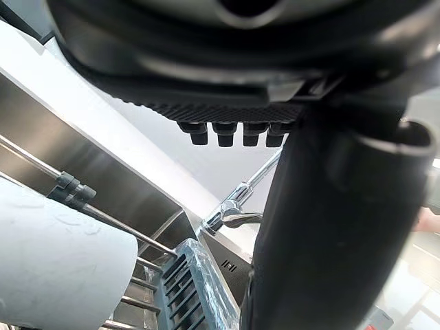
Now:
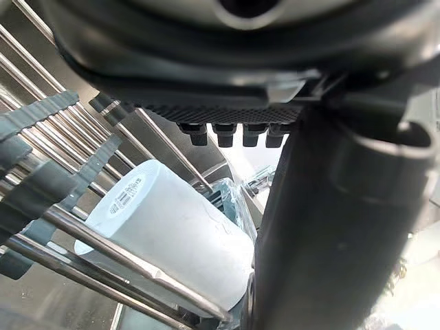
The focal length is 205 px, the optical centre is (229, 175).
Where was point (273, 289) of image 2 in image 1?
on the gripper
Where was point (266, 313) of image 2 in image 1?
on the gripper
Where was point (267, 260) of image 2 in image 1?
on the gripper
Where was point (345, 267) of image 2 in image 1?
on the gripper
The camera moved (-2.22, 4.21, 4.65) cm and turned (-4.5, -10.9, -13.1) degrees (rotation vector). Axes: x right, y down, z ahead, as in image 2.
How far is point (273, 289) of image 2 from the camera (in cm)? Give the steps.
Match in image 1: it moves with the camera, so can't triangulate
Depth by eye ≈ 6.4 cm
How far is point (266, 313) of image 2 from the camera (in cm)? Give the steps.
Match in image 1: it moves with the camera, so can't triangulate
Depth by eye ≈ 6.8 cm
